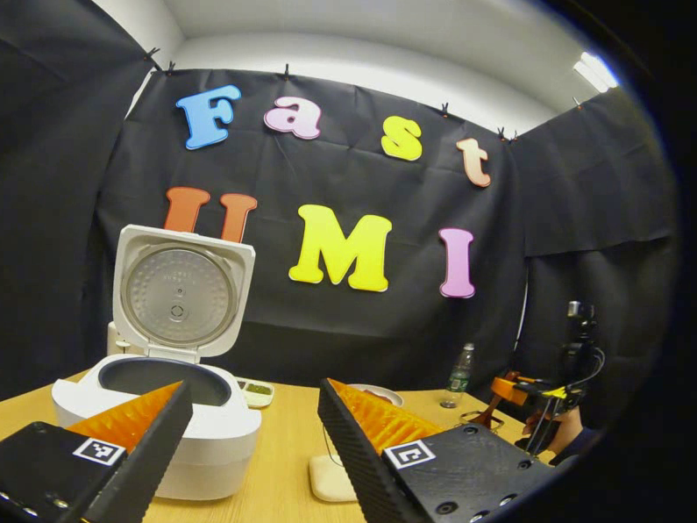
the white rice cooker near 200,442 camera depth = 6.7 inches
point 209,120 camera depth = 33.7 inches
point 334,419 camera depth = 4.7 inches
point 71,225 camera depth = 21.2 inches
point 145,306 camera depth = 14.1 inches
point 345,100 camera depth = 40.9 inches
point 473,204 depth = 45.3 inches
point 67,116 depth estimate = 15.8 inches
